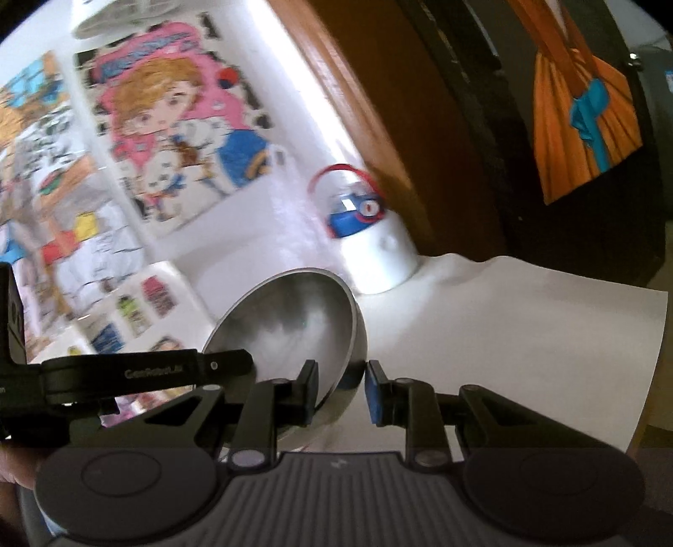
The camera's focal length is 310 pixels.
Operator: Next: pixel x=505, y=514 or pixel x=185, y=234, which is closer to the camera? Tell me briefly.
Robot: Pixel x=505, y=514.
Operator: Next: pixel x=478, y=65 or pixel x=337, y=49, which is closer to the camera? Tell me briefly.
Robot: Pixel x=337, y=49.
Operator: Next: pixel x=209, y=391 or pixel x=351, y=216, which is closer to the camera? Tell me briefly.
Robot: Pixel x=209, y=391.
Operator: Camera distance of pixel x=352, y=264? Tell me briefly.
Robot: Pixel x=352, y=264 sits about 45.0 cm away.
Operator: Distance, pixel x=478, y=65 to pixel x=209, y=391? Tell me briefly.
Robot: They're about 68.8 cm apart.
